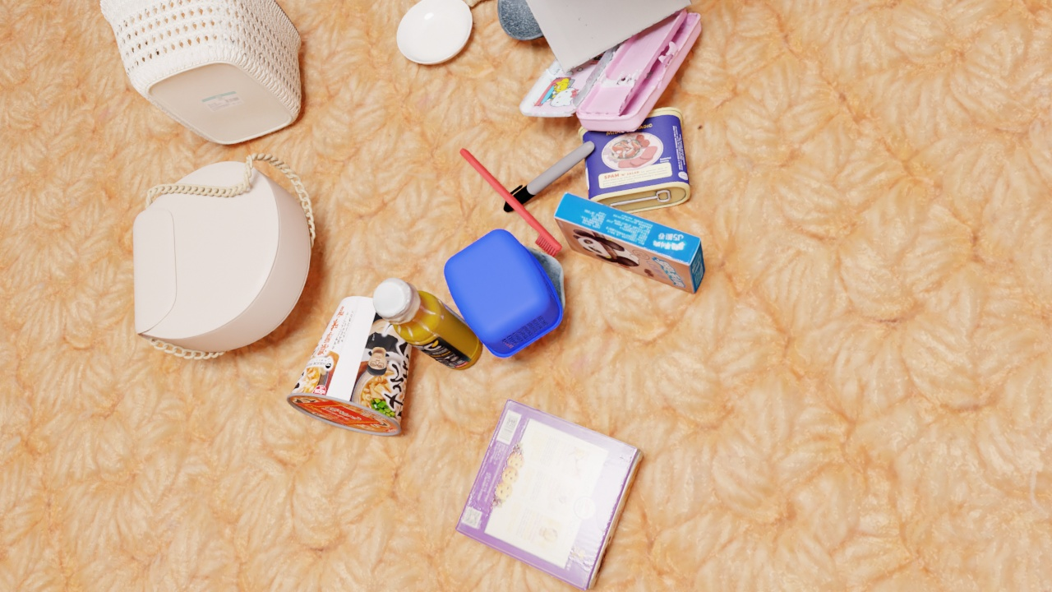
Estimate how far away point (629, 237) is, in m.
0.770
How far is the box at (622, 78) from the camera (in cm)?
85.7
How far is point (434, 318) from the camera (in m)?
0.739
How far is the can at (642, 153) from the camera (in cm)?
83.1
